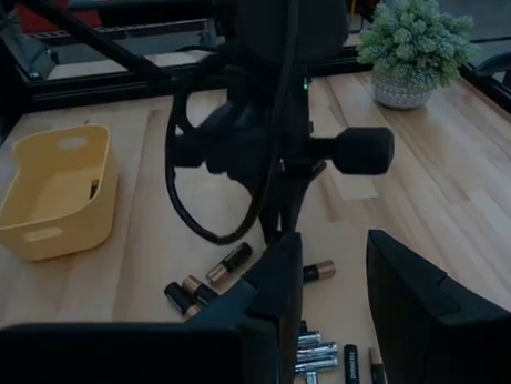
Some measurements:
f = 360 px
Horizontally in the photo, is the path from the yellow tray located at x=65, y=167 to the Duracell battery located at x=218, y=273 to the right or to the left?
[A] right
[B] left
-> [A]
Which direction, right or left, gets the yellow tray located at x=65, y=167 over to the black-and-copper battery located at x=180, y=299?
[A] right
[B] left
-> [A]
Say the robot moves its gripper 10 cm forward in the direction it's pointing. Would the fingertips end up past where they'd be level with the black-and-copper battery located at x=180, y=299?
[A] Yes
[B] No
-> [B]
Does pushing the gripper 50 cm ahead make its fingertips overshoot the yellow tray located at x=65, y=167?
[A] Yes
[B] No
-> [A]
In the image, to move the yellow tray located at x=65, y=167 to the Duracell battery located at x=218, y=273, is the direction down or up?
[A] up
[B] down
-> [B]
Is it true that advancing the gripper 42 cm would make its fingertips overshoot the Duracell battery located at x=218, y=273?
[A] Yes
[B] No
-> [A]
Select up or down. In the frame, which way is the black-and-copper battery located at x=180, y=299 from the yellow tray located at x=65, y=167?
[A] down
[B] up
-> [A]
